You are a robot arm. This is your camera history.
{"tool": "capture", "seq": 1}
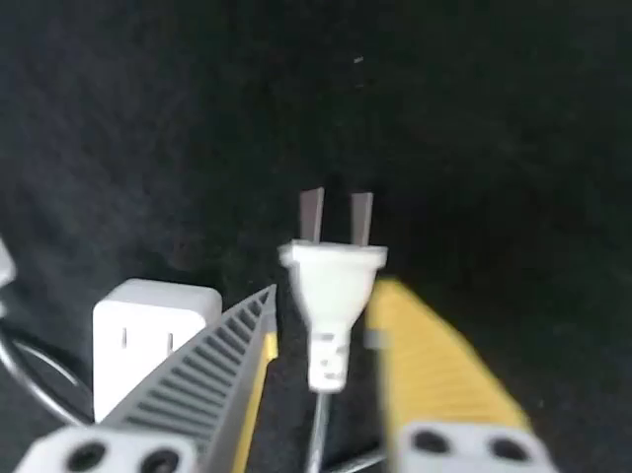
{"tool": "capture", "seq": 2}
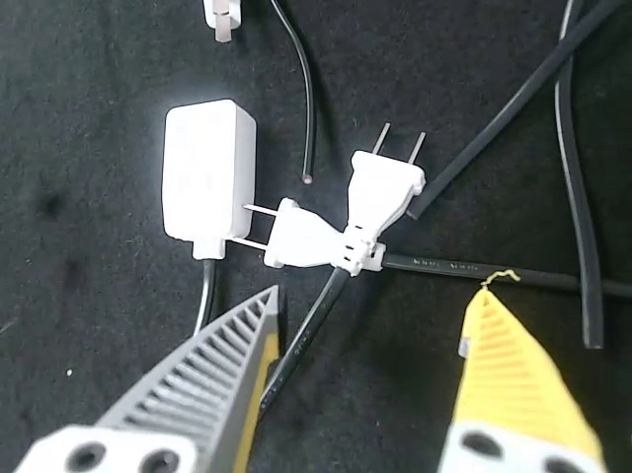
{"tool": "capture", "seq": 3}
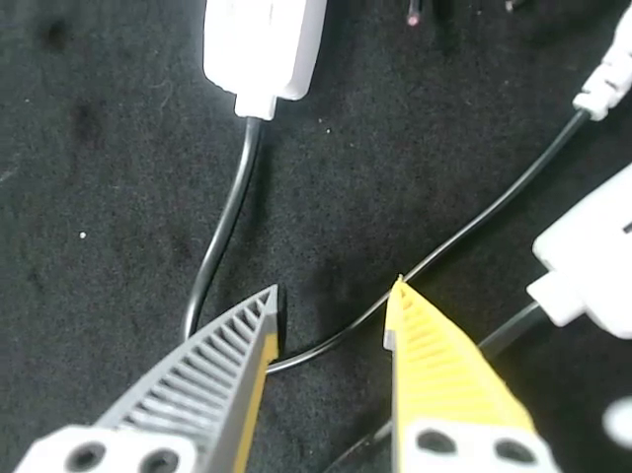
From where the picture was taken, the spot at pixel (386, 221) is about 132 mm away.
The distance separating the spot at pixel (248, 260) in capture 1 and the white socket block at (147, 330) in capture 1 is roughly 33 mm.
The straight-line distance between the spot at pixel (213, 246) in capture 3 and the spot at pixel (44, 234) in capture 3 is 75 mm.
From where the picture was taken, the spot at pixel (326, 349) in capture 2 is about 152 mm away.
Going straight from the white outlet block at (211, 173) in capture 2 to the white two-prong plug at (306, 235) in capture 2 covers 43 mm.
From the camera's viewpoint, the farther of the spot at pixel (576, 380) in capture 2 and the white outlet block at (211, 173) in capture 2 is the white outlet block at (211, 173) in capture 2.
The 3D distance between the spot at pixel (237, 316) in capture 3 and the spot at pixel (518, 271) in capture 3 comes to 75 mm.
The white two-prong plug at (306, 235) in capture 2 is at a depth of 144 mm.
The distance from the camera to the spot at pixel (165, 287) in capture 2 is 178 mm.
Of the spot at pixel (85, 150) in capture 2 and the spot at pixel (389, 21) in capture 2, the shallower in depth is the spot at pixel (389, 21) in capture 2.
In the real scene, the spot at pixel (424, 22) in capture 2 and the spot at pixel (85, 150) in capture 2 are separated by 156 mm, point to point.
